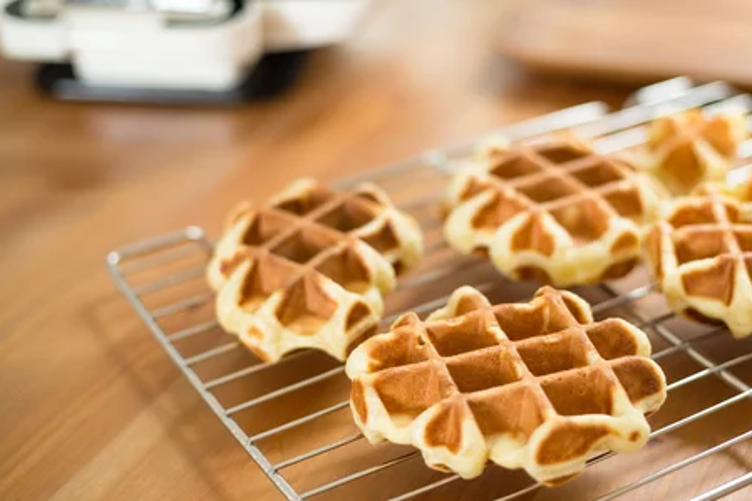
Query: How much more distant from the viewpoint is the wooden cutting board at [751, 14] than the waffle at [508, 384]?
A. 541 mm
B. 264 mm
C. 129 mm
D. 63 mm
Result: B
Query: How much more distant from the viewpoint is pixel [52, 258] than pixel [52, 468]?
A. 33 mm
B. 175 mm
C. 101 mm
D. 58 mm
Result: C
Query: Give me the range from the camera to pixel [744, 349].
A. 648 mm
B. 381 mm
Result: A
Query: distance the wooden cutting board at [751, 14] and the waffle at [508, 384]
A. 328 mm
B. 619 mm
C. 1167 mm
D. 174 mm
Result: A
